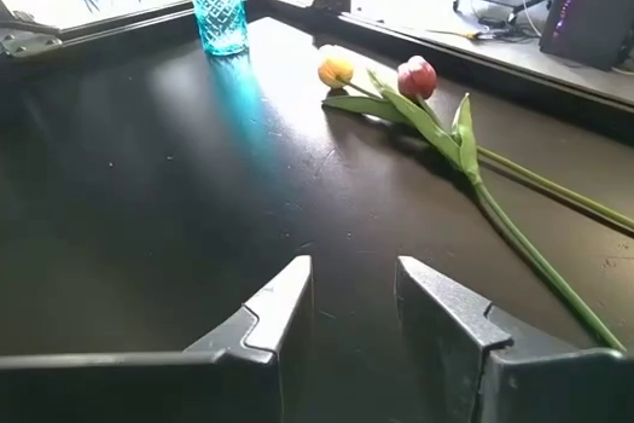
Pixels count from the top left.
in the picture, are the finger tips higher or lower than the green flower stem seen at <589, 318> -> The finger tips are higher in the picture.
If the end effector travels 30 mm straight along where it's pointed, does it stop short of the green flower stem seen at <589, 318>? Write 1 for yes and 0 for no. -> 1
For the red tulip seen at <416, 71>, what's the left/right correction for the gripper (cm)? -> That's 6.7 cm to the right.
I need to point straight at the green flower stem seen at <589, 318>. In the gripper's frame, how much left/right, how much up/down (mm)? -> The sideways and vertical offset from the gripper's axis to the green flower stem seen at <589, 318> is 118 mm to the right and 63 mm down.
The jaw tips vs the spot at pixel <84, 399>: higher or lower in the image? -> The jaw tips are higher in the image.
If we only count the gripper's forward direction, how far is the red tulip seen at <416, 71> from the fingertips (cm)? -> The red tulip seen at <416, 71> is 26.0 cm ahead.
